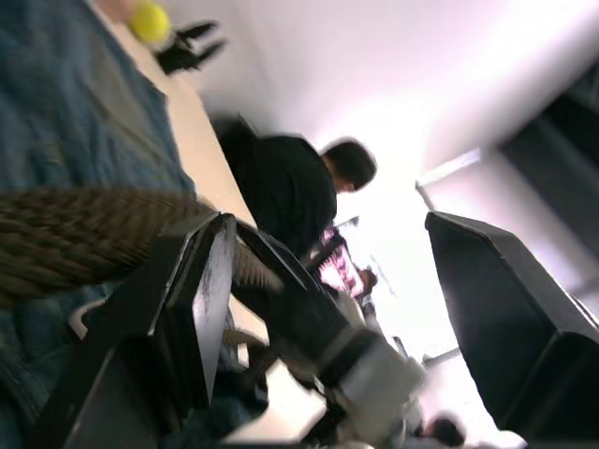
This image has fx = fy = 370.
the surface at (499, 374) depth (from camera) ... 7.1 centimetres
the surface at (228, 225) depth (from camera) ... 9.6 centimetres
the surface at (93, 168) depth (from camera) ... 29.5 centimetres
